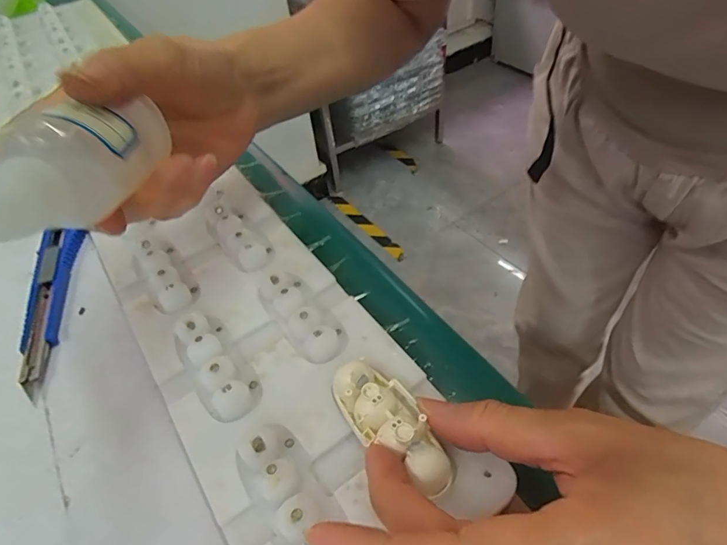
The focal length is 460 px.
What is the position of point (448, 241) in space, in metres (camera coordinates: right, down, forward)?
(0.283, -0.104, 1.516)

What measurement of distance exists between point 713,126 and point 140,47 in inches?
14.93

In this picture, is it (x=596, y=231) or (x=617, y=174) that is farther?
(x=596, y=231)

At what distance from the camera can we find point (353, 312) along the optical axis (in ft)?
0.748

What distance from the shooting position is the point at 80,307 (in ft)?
0.882

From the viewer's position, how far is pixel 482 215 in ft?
4.855

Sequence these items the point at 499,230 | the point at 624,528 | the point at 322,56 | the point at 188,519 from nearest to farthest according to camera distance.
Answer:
the point at 624,528, the point at 188,519, the point at 322,56, the point at 499,230

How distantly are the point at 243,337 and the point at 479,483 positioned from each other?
0.127m

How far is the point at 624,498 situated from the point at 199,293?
0.208m

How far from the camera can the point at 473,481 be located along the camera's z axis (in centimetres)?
17.2

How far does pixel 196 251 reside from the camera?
272 mm

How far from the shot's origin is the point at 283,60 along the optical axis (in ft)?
0.896

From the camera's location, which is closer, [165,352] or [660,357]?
[165,352]

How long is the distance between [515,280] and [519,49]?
4.315ft

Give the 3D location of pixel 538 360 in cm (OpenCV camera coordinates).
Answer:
(30.8, 15.5, 80.3)

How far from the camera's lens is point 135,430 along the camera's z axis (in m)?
0.215

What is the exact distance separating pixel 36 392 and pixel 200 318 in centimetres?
9.4

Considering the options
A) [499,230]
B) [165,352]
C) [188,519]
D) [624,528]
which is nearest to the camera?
[624,528]

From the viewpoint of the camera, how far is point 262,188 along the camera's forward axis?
1.088ft

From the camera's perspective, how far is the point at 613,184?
1.525 ft

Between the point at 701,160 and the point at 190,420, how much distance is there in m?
0.420

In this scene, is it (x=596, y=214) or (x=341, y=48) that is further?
(x=596, y=214)

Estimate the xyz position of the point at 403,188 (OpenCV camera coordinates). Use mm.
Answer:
(147, -308, 1667)
